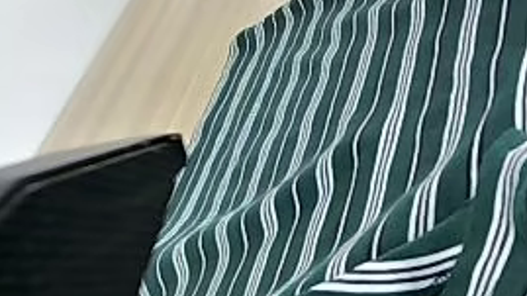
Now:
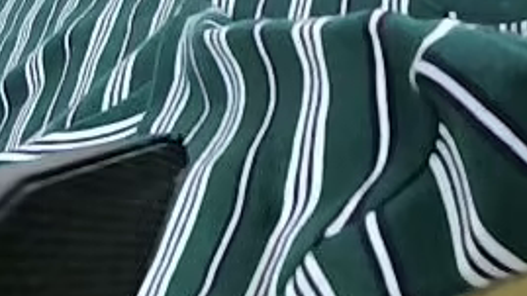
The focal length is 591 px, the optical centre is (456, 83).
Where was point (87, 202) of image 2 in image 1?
on the gripper
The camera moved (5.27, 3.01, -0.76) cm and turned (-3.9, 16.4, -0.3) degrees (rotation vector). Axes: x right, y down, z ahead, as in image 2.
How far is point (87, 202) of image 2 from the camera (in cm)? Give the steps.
Same point in image 1: it moves with the camera, so can't triangulate
Depth ≈ 7.1 cm
